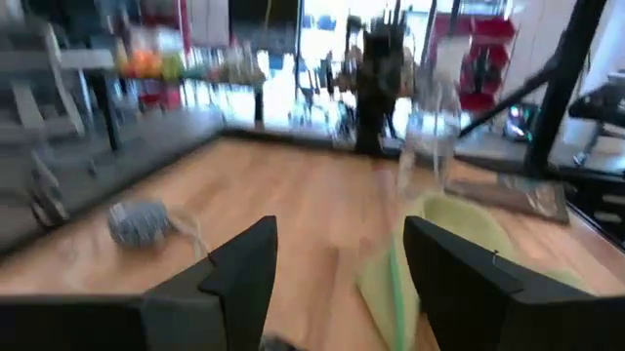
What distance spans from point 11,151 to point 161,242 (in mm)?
2814

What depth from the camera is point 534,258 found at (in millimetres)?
362

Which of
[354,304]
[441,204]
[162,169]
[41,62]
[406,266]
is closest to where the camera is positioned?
[354,304]

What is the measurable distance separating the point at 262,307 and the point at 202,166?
1.677 feet

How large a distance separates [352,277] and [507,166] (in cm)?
47.4

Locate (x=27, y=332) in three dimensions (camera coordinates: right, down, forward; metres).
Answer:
(-0.032, 0.017, 0.035)

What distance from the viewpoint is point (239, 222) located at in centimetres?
40.2

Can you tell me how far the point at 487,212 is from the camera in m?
0.461

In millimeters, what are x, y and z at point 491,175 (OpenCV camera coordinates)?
(325, -5, 578)

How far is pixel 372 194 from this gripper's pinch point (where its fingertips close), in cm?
39.1

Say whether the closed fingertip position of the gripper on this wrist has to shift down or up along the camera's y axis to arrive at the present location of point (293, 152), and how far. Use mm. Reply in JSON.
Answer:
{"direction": "up", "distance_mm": 72}

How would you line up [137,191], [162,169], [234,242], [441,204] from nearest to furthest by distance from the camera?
[234,242] < [441,204] < [137,191] < [162,169]

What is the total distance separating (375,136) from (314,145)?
0.131 meters

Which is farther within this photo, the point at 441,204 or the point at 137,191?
the point at 137,191

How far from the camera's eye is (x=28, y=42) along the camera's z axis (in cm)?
204.4

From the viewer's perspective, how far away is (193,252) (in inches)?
13.51

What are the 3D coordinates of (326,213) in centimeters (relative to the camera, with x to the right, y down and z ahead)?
(1.6, 4.8, 43.6)

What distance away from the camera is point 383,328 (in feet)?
0.874

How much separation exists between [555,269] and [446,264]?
362mm

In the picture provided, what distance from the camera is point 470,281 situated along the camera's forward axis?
70mm

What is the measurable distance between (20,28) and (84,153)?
1.072 metres

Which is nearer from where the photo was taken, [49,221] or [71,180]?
[49,221]

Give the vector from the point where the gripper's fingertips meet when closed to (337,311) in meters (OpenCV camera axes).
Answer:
(0.010, 0.100, 0.171)

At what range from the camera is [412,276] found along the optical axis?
10.0 cm

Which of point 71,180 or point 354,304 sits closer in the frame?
point 354,304

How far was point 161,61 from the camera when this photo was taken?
2.257 meters

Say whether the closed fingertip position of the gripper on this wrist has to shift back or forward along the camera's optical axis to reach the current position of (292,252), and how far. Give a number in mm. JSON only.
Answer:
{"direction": "forward", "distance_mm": 246}
